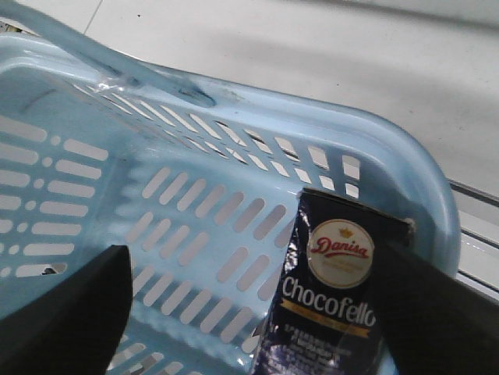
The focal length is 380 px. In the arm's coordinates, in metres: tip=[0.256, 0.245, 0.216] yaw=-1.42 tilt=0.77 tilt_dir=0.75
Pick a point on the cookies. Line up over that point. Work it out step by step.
Cookies: pixel (336, 304)
Spot straight below the gripper: (301, 271)
Gap right in the picture ≈ 0.012 m
Gap up in the picture ≈ -0.013 m
Picture right, in the arm's axes = (cos(yaw), sin(yaw)) = (cos(-1.42), sin(-1.42)) = (0.150, -0.989)
Picture up, in the arm's axes = (-sin(yaw), cos(yaw)) = (0.989, 0.150)
Move = gap right × picture right + gap up × picture up = 0.012 × (0.150, -0.989) + (-0.013) × (0.989, 0.150) = (-0.011, -0.014) m
Target = tip + move = (0.256, 0.245) + (-0.011, -0.014) = (0.245, 0.231) m
Length of the move = √((-0.011)² + (-0.014)²) = 0.018 m
Already lined up (within 0.02 m)? 0.018 < 0.02, so yes
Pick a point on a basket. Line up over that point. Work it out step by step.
Basket: pixel (195, 218)
Spot straight below the gripper: (301, 271)
Gap right in the picture ≈ -0.150 m
Gap up in the picture ≈ 0.045 m
Picture right, in the arm's axes = (cos(yaw), sin(yaw)) = (cos(-1.42), sin(-1.42)) = (0.150, -0.989)
Picture up, in the arm's axes = (-sin(yaw), cos(yaw)) = (0.989, 0.150)
Move = gap right × picture right + gap up × picture up = -0.150 × (0.150, -0.989) + 0.045 × (0.989, 0.150) = (0.022, 0.155) m
Target = tip + move = (0.256, 0.245) + (0.022, 0.155) = (0.278, 0.400) m
Length of the move = √(0.022² + 0.155²) = 0.157 m
Already lined up (within 0.02 m)? 0.157 ≥ 0.02, so no
